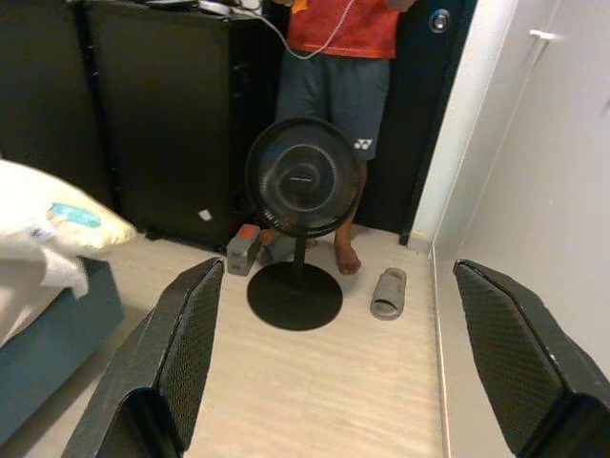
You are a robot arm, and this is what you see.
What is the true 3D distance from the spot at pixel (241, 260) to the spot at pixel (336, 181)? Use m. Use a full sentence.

The vector from the spot at pixel (241, 260) to the spot at pixel (336, 181) has a length of 0.470 m.

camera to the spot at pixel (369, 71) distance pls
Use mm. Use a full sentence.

The estimated depth of the spot at pixel (369, 71) from the camera is 1108 mm.

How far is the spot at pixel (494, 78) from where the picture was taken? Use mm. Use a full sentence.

In camera coordinates, the spot at pixel (494, 78) has a depth of 1175 mm.

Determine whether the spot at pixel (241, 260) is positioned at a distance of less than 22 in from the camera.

no

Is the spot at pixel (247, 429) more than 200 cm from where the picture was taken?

no

